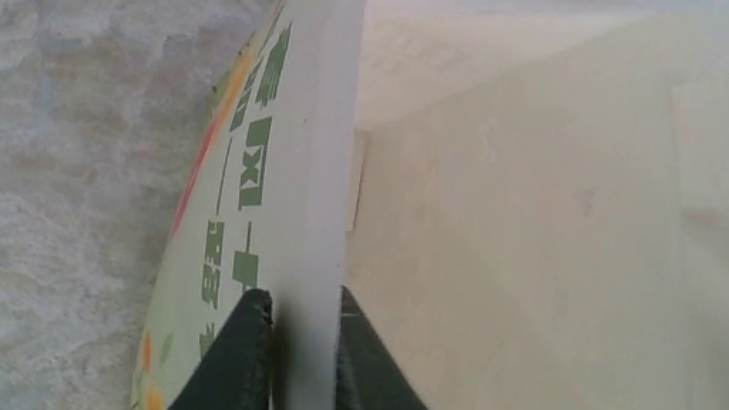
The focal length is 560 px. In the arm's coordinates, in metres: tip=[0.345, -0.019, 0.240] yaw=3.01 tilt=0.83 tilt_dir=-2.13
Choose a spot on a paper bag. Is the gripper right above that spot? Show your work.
Paper bag: at (321, 134)
Going straight down, the gripper lands at: (116, 284)
Gap right in the image ≈ -0.005 m, ignoring height (the point only appears right of the landing spot because of the viewpoint)
Gap up in the image ≈ 0.028 m
Image right, in the arm's axes = (cos(yaw), sin(yaw)) = (cos(3.01), sin(3.01)) = (-0.991, 0.131)
Image up, in the arm's axes = (-sin(yaw), cos(yaw)) = (-0.131, -0.991)
Move = gap right × image right + gap up × image up = -0.005 × (-0.991, 0.131) + 0.028 × (-0.131, -0.991) = (0.001, -0.028) m
Goal = tip + move = (0.345, -0.019) + (0.001, -0.028) = (0.346, -0.047) m
Length of the move = √(0.001² + (-0.028)²) = 0.028 m
Lined up (within 0.02 m)? 0.028 ≥ 0.02, so no
